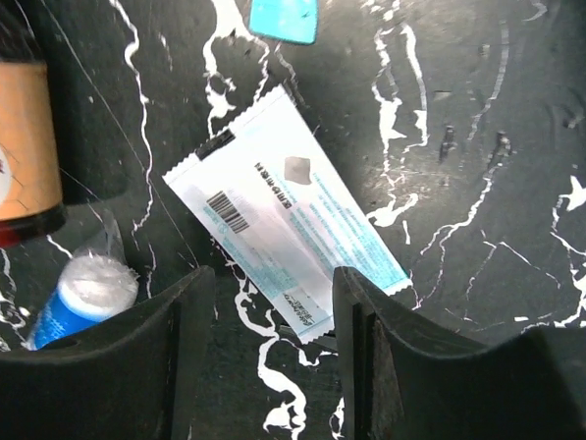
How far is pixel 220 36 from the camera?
14.0 centimetres

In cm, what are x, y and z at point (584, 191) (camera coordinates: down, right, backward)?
(-1.2, 12.0, -15.6)

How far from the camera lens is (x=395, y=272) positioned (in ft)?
0.556

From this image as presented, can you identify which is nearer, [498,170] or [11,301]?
[498,170]

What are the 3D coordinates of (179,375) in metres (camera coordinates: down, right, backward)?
(0.039, -0.029, -0.096)

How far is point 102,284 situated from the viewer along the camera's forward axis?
0.147 m

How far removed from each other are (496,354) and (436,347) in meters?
0.028

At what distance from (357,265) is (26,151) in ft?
0.431

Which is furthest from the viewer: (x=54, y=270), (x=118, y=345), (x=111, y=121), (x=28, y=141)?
(x=54, y=270)

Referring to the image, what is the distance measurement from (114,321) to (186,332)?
0.068 ft

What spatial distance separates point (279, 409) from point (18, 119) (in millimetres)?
177

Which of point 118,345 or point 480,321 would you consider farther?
point 480,321

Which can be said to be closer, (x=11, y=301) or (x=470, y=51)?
(x=470, y=51)

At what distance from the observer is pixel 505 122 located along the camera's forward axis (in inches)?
5.81

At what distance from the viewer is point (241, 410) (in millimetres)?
207

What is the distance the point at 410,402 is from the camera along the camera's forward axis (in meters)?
0.061

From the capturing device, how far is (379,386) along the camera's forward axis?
80mm

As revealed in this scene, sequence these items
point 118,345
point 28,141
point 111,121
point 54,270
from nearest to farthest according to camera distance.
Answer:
point 118,345, point 28,141, point 111,121, point 54,270

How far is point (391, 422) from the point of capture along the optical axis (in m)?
0.072

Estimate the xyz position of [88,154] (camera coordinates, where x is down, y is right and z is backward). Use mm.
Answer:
(-27, -83, -157)

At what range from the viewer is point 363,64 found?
0.464 ft

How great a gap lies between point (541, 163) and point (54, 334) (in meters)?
0.203

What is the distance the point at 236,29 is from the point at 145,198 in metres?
0.076
